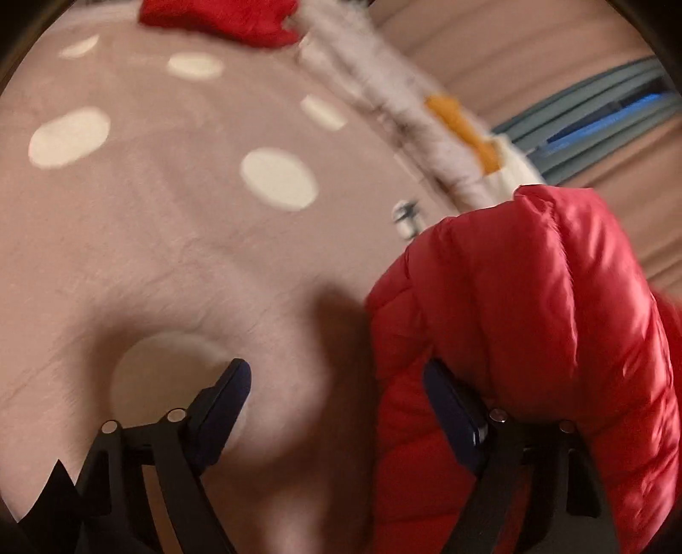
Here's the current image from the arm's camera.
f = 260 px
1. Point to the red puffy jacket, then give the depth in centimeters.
(532,320), 6.9cm
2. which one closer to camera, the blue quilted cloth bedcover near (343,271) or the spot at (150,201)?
not found
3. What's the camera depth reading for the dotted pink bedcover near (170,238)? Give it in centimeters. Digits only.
12.6
